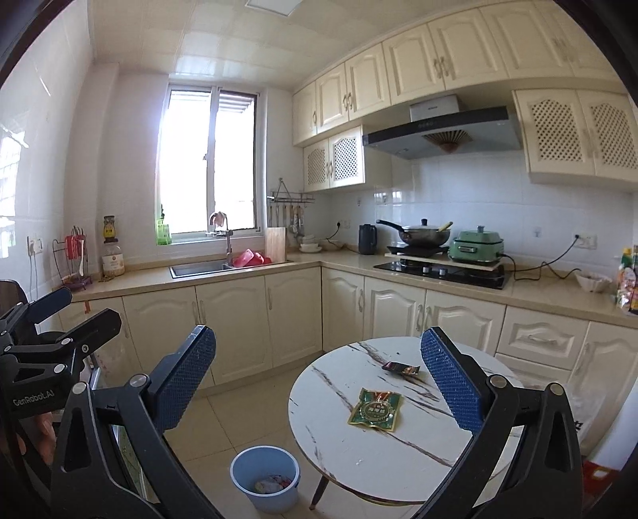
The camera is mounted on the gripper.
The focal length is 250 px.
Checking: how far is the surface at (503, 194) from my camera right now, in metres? 1.17 metres from the camera.
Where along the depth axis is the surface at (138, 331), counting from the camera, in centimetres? Roughly 106 centimetres.
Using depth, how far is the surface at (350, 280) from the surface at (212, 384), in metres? Somewhere around 1.16 metres.
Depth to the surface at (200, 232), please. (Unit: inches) Around 74 inches.
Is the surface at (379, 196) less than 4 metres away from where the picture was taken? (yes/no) yes
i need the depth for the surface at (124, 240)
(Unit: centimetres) It's roughly 143 centimetres from the lens.
